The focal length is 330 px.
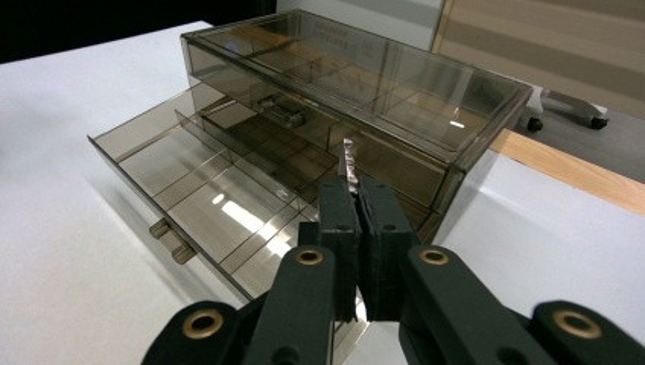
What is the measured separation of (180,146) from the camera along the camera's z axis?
319 millimetres

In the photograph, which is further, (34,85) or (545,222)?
(34,85)

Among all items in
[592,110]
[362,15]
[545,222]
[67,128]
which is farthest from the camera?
[592,110]

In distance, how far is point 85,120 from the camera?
0.34 m

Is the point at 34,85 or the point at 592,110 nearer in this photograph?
the point at 34,85

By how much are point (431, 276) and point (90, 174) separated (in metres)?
0.31

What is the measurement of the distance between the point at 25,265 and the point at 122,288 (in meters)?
0.07

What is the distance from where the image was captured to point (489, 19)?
1.16m

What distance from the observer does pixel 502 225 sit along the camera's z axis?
0.890 feet

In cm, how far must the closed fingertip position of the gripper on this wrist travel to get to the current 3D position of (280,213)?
15.8

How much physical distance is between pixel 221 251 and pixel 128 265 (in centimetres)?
6.0

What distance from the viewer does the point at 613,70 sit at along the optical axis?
1046mm

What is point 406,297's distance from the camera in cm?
7.4

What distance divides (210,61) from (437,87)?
0.17 meters

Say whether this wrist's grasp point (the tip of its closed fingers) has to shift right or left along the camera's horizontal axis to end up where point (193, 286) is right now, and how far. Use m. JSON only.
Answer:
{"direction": "left", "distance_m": 0.091}

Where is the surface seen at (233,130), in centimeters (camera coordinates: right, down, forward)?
(-7.3, -4.3, 27.3)

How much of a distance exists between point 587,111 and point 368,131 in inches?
76.34

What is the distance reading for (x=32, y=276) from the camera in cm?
21.1

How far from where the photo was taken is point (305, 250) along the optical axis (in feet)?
0.24

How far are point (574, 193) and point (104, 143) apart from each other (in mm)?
403

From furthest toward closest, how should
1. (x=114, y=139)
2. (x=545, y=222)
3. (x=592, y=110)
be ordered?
(x=592, y=110) > (x=545, y=222) > (x=114, y=139)

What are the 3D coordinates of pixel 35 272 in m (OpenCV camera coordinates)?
(-0.185, 0.059, 0.212)

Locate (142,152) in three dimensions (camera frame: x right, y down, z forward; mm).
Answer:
(-168, -27, 309)

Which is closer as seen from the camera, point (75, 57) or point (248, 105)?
point (248, 105)

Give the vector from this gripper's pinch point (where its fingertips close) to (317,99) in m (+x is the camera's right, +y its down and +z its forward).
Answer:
(-0.012, -0.055, 0.084)

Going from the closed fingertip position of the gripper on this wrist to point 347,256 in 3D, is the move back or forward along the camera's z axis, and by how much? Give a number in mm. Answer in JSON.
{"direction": "back", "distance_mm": 35}

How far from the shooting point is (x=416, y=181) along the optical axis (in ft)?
0.58
